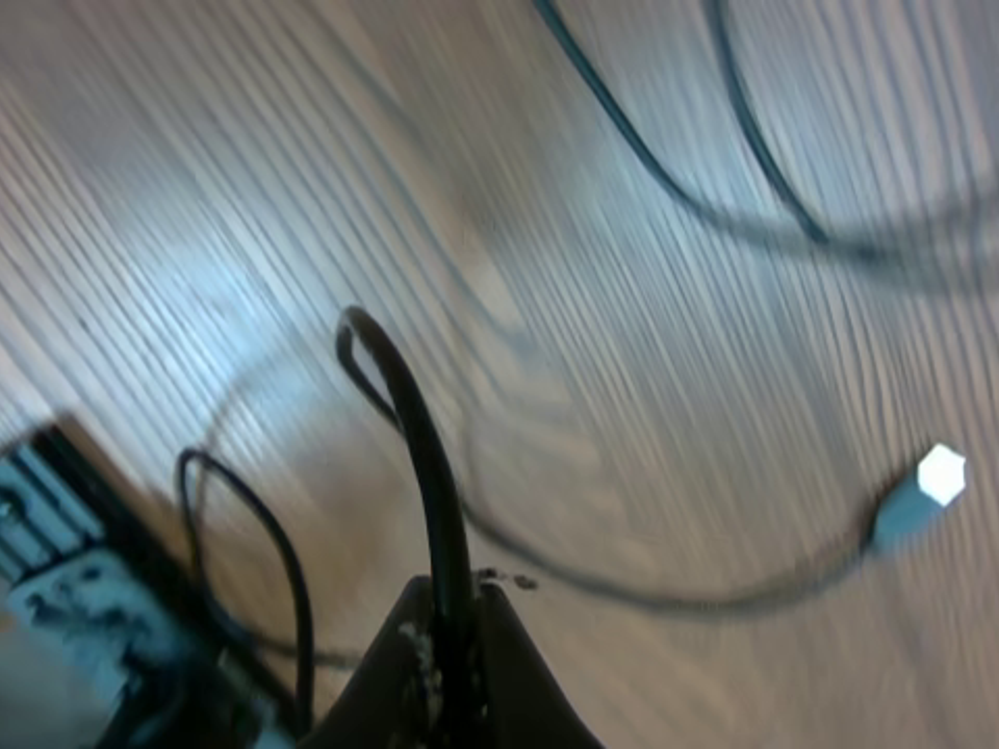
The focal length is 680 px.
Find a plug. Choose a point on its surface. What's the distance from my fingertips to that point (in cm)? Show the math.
Where the fingertips would meet: pixel (457, 615), depth ≈ 9.5 cm
Plug: pixel (916, 500), depth ≈ 27.4 cm
Forward = object depth - fingertip depth = 27.4 - 9.5 = 17.9 cm
Right of the fingertips ≈ 18.6 cm
Down from the fingertips ≈ 1.7 cm
Distance = sqrt(forward^2 + right^2 + down^2) = sqrt(17.9^2 + 18.6^2 + 1.7^2) = 25.9 cm
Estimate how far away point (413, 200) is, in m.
0.240
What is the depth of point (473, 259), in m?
0.247
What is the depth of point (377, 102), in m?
0.227
